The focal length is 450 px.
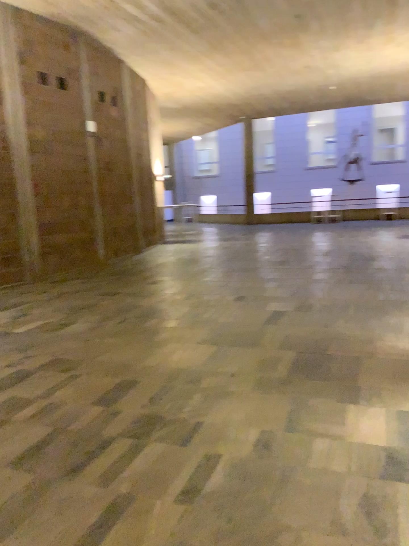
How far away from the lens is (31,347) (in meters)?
4.38

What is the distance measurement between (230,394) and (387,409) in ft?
3.36

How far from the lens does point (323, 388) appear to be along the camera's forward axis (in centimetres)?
319

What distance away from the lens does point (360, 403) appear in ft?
9.66

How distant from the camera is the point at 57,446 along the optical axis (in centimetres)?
265

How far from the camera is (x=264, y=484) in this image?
2193mm

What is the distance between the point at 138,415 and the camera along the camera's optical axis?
2939mm

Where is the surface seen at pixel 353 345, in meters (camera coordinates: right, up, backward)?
(1.32, -0.69, -4.00)

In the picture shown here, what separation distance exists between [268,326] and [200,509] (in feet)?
9.08

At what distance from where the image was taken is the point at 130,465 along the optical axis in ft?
7.89

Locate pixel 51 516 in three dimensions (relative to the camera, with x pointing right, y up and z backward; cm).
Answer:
(-69, -112, -205)

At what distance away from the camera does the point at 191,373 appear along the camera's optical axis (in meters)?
3.58

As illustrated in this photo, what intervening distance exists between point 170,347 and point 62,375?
1.00 m

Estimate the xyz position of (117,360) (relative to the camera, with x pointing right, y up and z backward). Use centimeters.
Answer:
(-75, -81, -394)

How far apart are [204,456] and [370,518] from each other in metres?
0.87

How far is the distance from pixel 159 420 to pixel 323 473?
3.52 feet

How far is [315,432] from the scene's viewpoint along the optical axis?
2.62 metres
